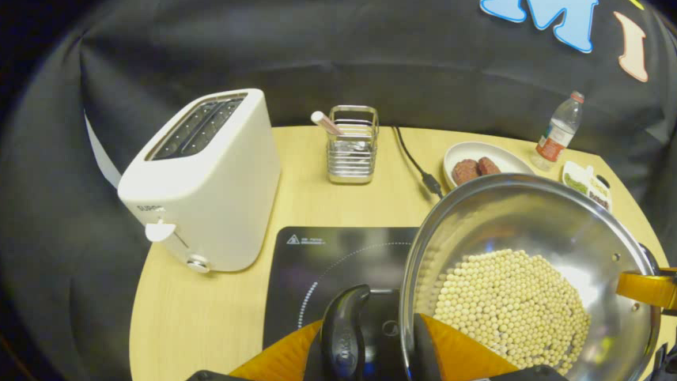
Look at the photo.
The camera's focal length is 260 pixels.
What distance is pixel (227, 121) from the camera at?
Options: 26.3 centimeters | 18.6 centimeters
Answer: 26.3 centimeters
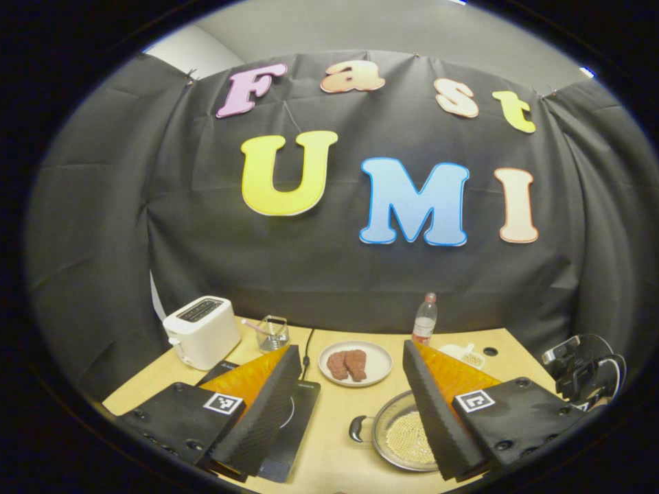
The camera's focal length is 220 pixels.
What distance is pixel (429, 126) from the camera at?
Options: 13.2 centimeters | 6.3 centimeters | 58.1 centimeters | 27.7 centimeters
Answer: 58.1 centimeters
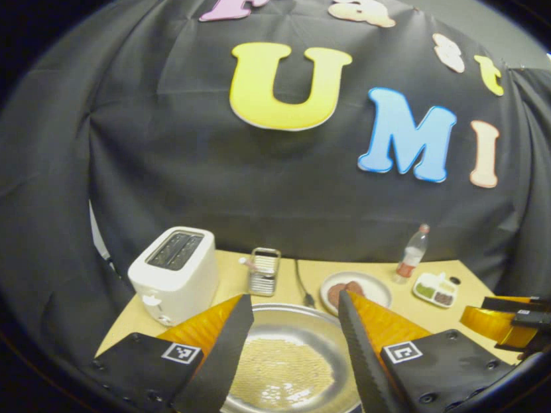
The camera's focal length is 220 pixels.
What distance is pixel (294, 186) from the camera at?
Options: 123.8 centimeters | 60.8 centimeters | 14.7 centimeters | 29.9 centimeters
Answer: 60.8 centimeters
